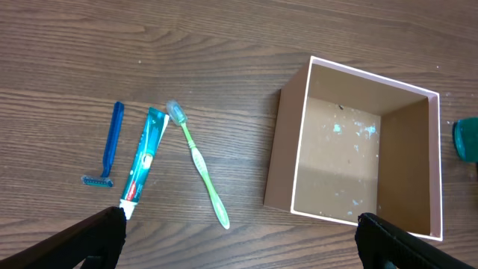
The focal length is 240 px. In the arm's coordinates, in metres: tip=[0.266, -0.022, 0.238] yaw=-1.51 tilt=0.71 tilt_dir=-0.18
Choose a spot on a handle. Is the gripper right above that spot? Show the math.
Handle: at (118, 110)
Where the gripper would land: (202, 200)
Offset right in the picture ≈ -0.117 m
Offset up in the picture ≈ 0.116 m
Picture right, in the arm's axes = (cos(yaw), sin(yaw)) = (cos(-1.51), sin(-1.51)) = (0.061, -0.998)
Picture up, in the arm's axes = (-sin(yaw), cos(yaw)) = (0.998, 0.061)
Move = offset right × picture right + offset up × picture up = -0.117 × (0.061, -0.998) + 0.116 × (0.998, 0.061) = (0.109, 0.124) m
Target = tip + move = (0.266, -0.022) + (0.109, 0.124) = (0.375, 0.102) m
Length of the move = √(0.109² + 0.124²) = 0.165 m
Lined up (within 0.02 m)? 0.165 ≥ 0.02, so no
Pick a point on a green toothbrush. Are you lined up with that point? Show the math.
Green toothbrush: at (175, 110)
Where the gripper would land: (202, 200)
Offset right in the picture ≈ -0.043 m
Offset up in the picture ≈ 0.118 m
Picture right, in the arm's axes = (cos(yaw), sin(yaw)) = (cos(-1.51), sin(-1.51)) = (0.061, -0.998)
Picture up, in the arm's axes = (-sin(yaw), cos(yaw)) = (0.998, 0.061)
Move = offset right × picture right + offset up × picture up = -0.043 × (0.061, -0.998) + 0.118 × (0.998, 0.061) = (0.115, 0.050) m
Target = tip + move = (0.266, -0.022) + (0.115, 0.050) = (0.381, 0.028) m
Length of the move = √(0.115² + 0.050²) = 0.125 m
Lined up (within 0.02 m)? 0.125 ≥ 0.02, so no
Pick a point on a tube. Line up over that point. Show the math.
Tube: at (157, 119)
Where the gripper would land: (202, 200)
Offset right in the picture ≈ -0.066 m
Offset up in the picture ≈ 0.107 m
Picture right, in the arm's axes = (cos(yaw), sin(yaw)) = (cos(-1.51), sin(-1.51)) = (0.061, -0.998)
Picture up, in the arm's axes = (-sin(yaw), cos(yaw)) = (0.998, 0.061)
Move = offset right × picture right + offset up × picture up = -0.066 × (0.061, -0.998) + 0.107 × (0.998, 0.061) = (0.103, 0.072) m
Target = tip + move = (0.266, -0.022) + (0.103, 0.072) = (0.369, 0.050) m
Length of the move = √(0.103² + 0.072²) = 0.126 m
Lined up already (within 0.02 m)? 0.126 ≥ 0.02, so no
